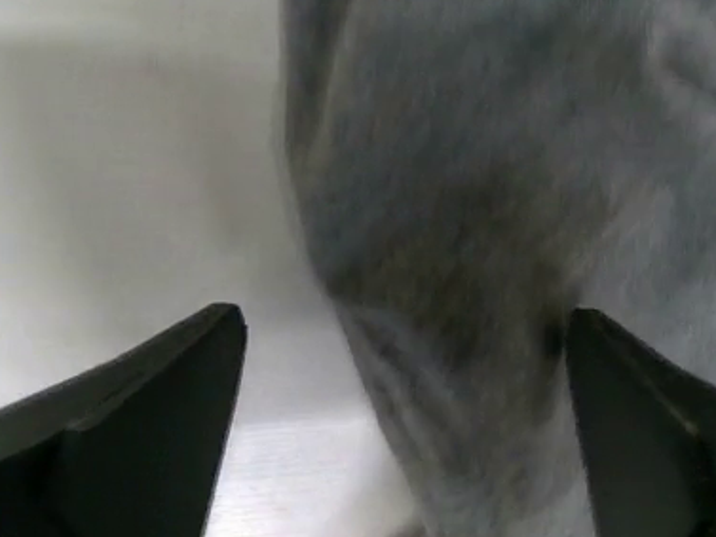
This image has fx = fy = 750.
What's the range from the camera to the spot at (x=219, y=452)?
13.7 centimeters

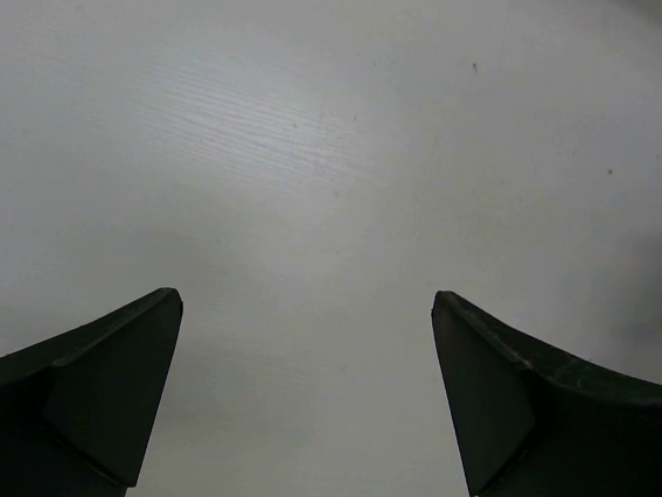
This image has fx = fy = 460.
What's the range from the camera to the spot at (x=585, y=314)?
52.0 centimeters

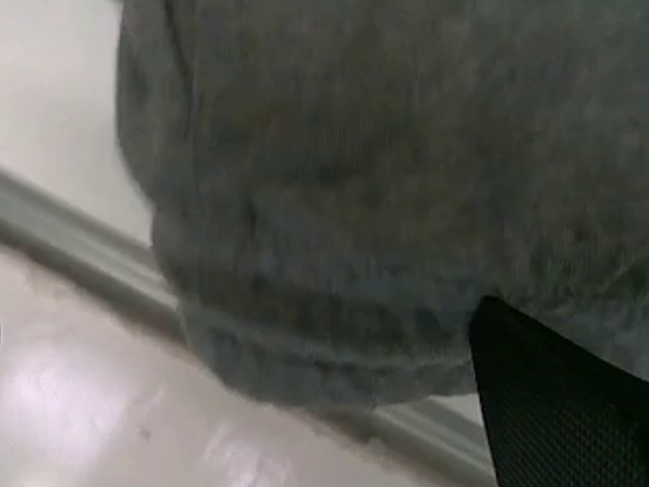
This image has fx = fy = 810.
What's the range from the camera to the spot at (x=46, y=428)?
32.4 centimeters

